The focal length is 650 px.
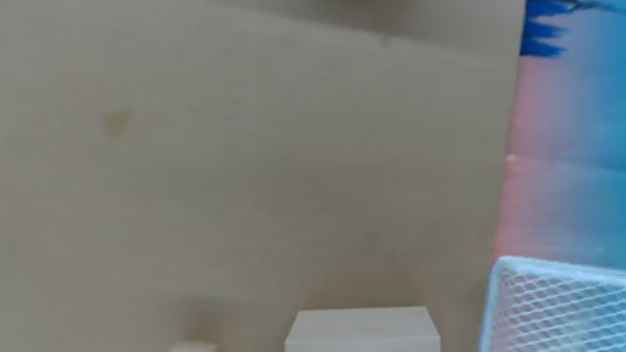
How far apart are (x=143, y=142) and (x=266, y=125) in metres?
0.059

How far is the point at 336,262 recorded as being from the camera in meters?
0.318

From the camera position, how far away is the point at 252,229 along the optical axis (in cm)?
31.9

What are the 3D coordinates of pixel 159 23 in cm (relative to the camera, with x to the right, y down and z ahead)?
(-7.3, -7.2, 32.4)

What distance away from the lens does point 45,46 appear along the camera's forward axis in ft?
1.065

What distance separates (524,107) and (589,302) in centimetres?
10.4

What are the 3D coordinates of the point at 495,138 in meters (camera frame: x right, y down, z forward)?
(0.091, -0.019, 0.319)

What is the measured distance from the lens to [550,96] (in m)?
0.323

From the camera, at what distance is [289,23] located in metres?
0.322

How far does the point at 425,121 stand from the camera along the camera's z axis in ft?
1.049

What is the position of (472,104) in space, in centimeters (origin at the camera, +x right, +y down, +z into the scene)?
(7.9, -3.6, 32.0)

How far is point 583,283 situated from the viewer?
0.313 meters

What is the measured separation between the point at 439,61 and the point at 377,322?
13.7cm

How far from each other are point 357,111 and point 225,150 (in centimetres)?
6.7

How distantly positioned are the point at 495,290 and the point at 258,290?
0.118 meters

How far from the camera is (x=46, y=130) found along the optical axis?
1.060 feet

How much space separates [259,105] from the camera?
12.64 inches

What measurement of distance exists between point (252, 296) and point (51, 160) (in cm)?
11.5
